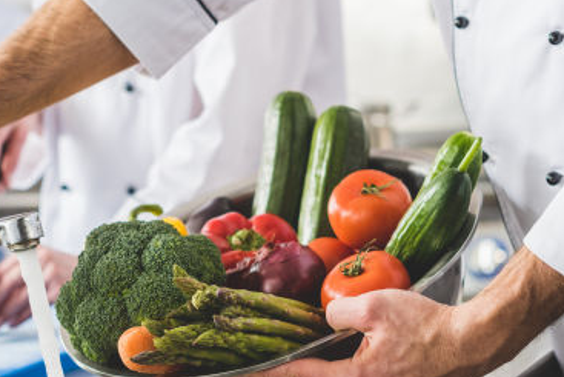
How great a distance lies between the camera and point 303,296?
0.94 meters

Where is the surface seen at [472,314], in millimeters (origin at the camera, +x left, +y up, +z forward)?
(-144, -95, 878)

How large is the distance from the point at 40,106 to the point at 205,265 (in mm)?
380

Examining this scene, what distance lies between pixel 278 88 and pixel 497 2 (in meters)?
0.79

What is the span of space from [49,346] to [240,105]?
2.94 ft

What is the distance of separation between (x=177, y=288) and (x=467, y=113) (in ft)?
1.40

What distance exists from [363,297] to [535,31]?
14.3 inches

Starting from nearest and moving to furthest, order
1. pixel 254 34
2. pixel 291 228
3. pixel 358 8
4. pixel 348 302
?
pixel 348 302
pixel 291 228
pixel 254 34
pixel 358 8

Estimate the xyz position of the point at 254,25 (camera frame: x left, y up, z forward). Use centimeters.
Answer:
(4, 25, 180)

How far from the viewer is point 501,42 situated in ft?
3.63

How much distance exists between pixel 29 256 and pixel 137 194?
0.93 metres

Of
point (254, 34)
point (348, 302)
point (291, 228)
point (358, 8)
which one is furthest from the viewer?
point (358, 8)

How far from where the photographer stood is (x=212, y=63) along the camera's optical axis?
1797mm

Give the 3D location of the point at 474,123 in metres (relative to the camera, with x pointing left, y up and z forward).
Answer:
(-0.19, 0.06, 1.17)

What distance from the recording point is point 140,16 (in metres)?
1.21

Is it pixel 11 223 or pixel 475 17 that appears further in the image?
pixel 475 17

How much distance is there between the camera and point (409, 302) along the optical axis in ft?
2.82

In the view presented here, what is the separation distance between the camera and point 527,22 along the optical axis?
1079 millimetres

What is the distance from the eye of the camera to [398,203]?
1048 mm

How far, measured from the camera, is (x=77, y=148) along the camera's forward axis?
2.03 meters

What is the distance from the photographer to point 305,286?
0.94 m

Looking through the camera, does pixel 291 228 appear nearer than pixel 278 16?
Yes
